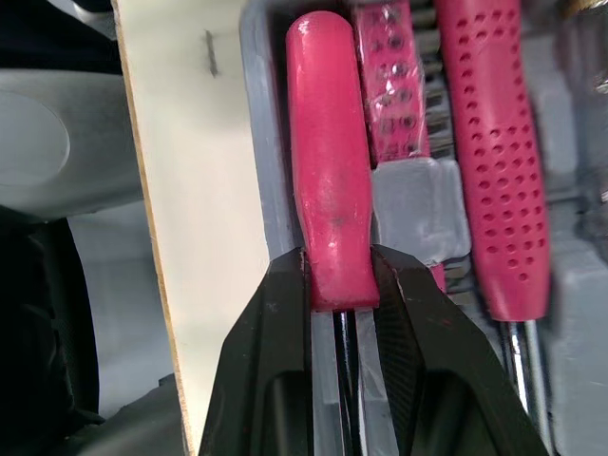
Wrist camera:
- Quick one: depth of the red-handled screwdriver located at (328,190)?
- roughly 9.4 cm
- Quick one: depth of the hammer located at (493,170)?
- roughly 10.7 cm
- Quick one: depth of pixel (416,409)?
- roughly 6.2 cm
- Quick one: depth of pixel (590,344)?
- roughly 10.7 cm
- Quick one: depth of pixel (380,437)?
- roughly 11.1 cm
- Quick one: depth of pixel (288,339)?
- roughly 6.4 cm
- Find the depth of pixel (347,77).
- roughly 10.0 cm
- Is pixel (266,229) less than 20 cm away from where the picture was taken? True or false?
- true
